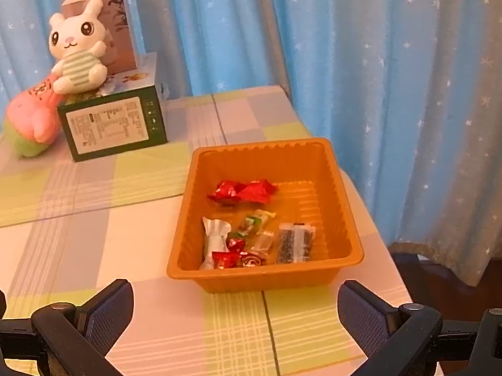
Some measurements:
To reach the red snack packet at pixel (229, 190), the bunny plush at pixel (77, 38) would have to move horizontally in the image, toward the right.
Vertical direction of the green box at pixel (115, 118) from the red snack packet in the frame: up
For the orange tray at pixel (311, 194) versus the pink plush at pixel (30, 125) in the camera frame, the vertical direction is down.
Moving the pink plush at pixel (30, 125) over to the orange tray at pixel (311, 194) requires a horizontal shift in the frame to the right.
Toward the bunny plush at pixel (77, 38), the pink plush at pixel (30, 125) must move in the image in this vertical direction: up.
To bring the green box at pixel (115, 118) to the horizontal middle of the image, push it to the right.
